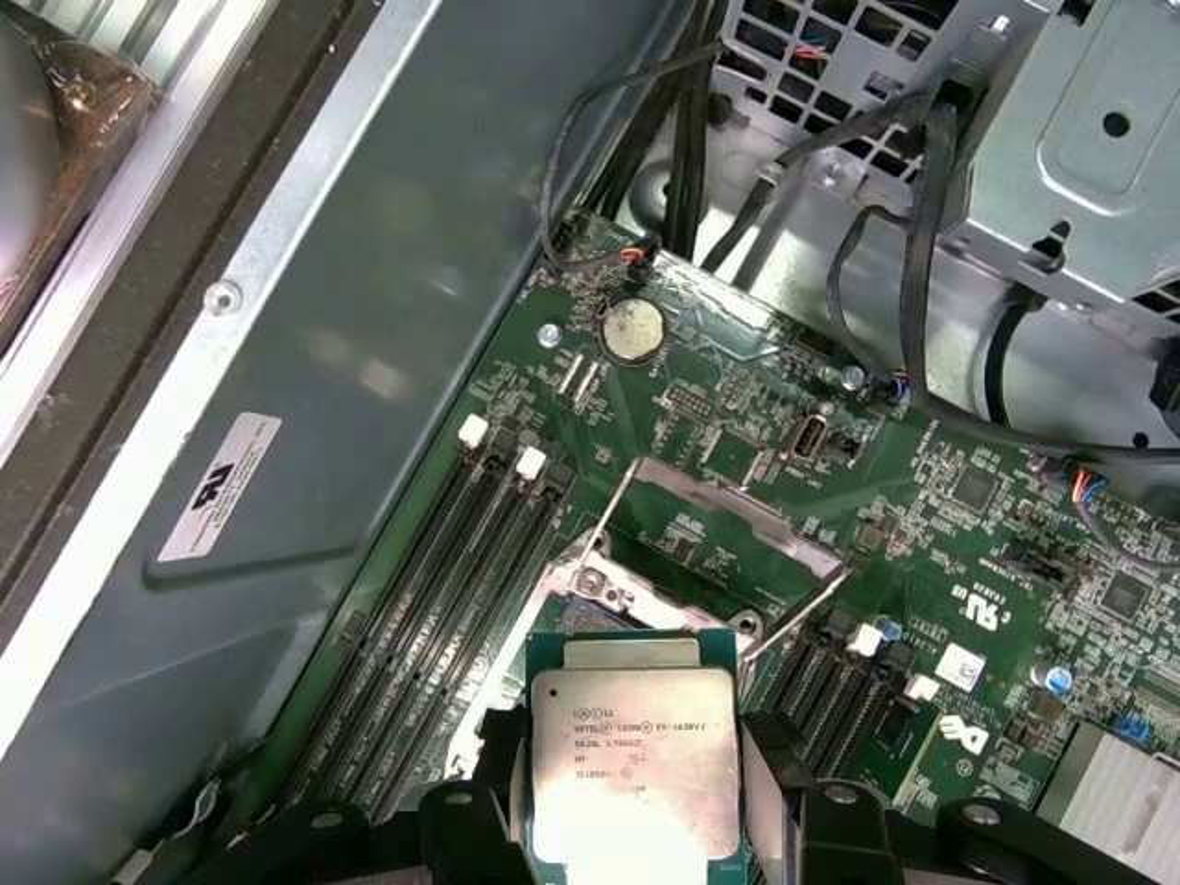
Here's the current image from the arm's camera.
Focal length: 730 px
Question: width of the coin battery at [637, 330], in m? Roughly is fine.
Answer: approx. 0.02 m

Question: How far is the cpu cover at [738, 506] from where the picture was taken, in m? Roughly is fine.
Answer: approx. 0.24 m

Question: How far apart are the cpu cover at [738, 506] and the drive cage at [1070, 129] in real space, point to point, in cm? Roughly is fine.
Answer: approx. 13 cm

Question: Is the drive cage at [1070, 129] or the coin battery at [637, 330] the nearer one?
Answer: the drive cage

